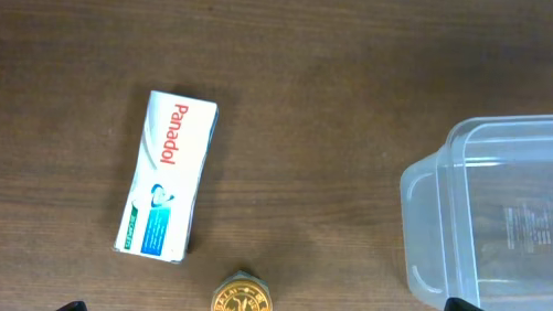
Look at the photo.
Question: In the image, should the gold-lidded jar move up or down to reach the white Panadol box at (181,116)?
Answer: up

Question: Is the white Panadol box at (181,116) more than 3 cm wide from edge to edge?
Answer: yes

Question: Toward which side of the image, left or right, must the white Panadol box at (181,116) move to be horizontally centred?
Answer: right

